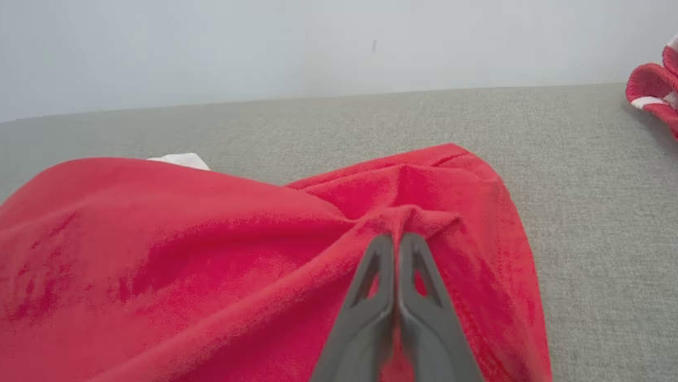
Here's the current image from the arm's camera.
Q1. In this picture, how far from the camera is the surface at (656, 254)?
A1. 171 mm

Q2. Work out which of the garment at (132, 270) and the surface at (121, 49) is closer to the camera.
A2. the garment at (132, 270)

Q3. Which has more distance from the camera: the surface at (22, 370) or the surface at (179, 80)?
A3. the surface at (179, 80)

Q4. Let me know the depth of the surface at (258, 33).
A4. 578 mm

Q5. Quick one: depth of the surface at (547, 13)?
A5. 441 mm

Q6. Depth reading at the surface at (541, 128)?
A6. 281 mm

